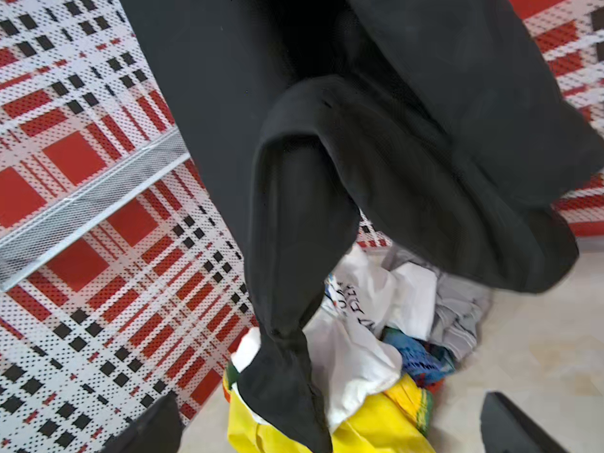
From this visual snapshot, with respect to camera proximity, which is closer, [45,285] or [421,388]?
[421,388]

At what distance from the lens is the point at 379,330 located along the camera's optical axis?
0.417m

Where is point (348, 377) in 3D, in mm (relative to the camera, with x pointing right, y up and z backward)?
(55, -163, -368)

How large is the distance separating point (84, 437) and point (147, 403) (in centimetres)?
10.4

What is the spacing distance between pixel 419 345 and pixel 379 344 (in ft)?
0.213

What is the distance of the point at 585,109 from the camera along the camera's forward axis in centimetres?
38.0

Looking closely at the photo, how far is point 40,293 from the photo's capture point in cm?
59.6

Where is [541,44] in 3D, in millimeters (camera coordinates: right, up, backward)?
(292, 208, -368)

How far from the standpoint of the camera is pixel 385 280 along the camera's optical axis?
0.451m

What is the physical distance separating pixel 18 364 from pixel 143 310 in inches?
7.44

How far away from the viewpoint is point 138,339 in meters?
0.678

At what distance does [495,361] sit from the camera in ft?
1.255

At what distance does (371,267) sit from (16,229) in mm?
588

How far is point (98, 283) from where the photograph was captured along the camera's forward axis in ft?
2.123

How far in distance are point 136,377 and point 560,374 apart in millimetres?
711

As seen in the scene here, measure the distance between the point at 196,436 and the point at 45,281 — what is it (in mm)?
366

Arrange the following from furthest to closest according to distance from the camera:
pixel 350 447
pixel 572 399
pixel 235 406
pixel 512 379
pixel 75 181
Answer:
pixel 75 181
pixel 235 406
pixel 350 447
pixel 512 379
pixel 572 399

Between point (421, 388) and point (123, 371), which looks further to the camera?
point (123, 371)

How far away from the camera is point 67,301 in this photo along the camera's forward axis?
0.617 m

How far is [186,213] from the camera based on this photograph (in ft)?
2.489

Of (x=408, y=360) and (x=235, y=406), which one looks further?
(x=235, y=406)

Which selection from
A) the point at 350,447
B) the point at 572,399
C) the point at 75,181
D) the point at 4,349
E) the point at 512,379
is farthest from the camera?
the point at 75,181

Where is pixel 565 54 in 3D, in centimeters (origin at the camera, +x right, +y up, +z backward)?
(31.7, 19.4, -36.0)
